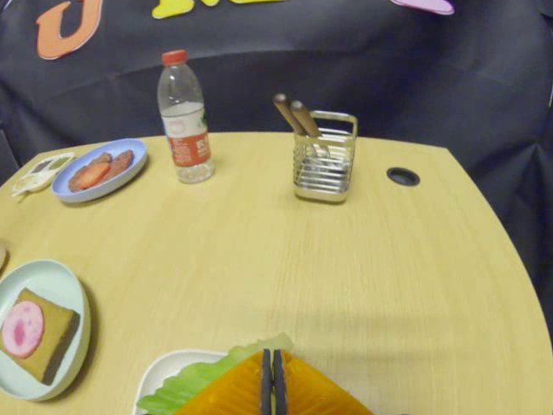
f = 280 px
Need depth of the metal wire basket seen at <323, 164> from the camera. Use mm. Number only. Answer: 351
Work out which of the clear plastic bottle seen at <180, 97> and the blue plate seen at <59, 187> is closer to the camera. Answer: clear plastic bottle
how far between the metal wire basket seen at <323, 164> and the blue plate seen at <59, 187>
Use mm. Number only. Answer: 487
